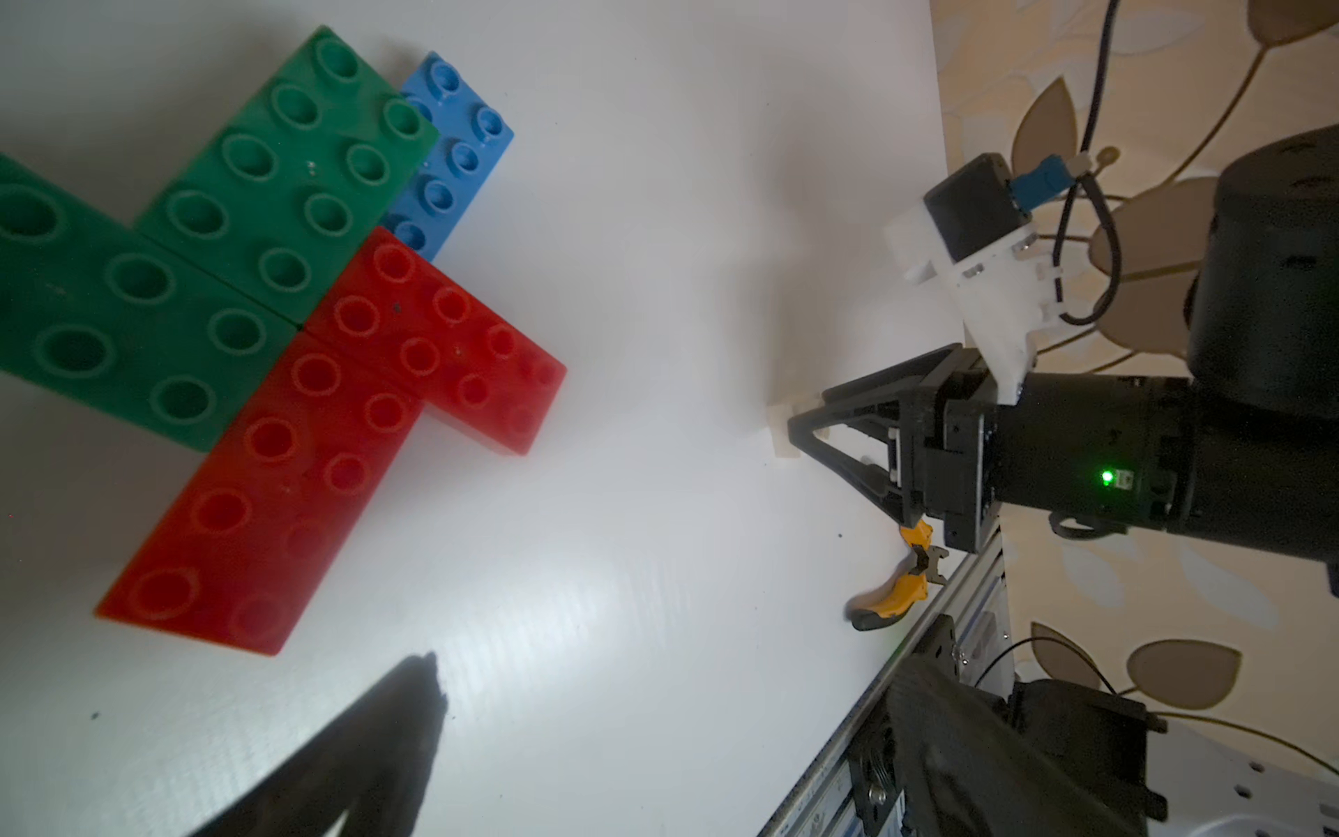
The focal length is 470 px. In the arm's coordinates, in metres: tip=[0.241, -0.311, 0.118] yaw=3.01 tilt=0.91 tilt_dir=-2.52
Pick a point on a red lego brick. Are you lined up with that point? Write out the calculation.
Red lego brick: at (220, 579)
Spot straight below the gripper: (477, 588)
Gap right in the image ≈ -0.069 m
Gap up in the image ≈ 0.018 m
Image right, in the arm's axes = (cos(yaw), sin(yaw)) = (cos(3.01), sin(3.01)) = (-0.991, 0.131)
Image up, in the arm's axes = (-sin(yaw), cos(yaw)) = (-0.131, -0.991)
Move = gap right × image right + gap up × image up = -0.069 × (-0.991, 0.131) + 0.018 × (-0.131, -0.991) = (0.066, -0.027) m
Goal = tip + move = (0.241, -0.311) + (0.066, -0.027) = (0.307, -0.338) m
Length of the move = √(0.066² + (-0.027)²) = 0.071 m
Lined up (within 0.02 m)? 0.071 ≥ 0.02, so no
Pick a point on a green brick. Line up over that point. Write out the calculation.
Green brick: at (123, 329)
Spot straight below the gripper: (477, 588)
Gap right in the image ≈ -0.085 m
Gap up in the image ≈ 0.065 m
Image right, in the arm's axes = (cos(yaw), sin(yaw)) = (cos(3.01), sin(3.01)) = (-0.991, 0.131)
Image up, in the arm's axes = (-sin(yaw), cos(yaw)) = (-0.131, -0.991)
Move = gap right × image right + gap up × image up = -0.085 × (-0.991, 0.131) + 0.065 × (-0.131, -0.991) = (0.076, -0.076) m
Goal = tip + move = (0.241, -0.311) + (0.076, -0.076) = (0.317, -0.387) m
Length of the move = √(0.076² + (-0.076)²) = 0.107 m
Lined up to begin with (within 0.02 m)? 0.107 ≥ 0.02, so no
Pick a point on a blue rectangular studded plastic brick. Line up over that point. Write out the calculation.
Blue rectangular studded plastic brick: at (425, 213)
Spot straight below the gripper: (477, 588)
Gap right in the image ≈ -0.030 m
Gap up in the image ≈ 0.113 m
Image right, in the arm's axes = (cos(yaw), sin(yaw)) = (cos(3.01), sin(3.01)) = (-0.991, 0.131)
Image up, in the arm's axes = (-sin(yaw), cos(yaw)) = (-0.131, -0.991)
Move = gap right × image right + gap up × image up = -0.030 × (-0.991, 0.131) + 0.113 × (-0.131, -0.991) = (0.015, -0.116) m
Goal = tip + move = (0.241, -0.311) + (0.015, -0.116) = (0.256, -0.427) m
Length of the move = √(0.015² + (-0.116)²) = 0.117 m
Lined up to begin with (within 0.02 m)? 0.117 ≥ 0.02, so no
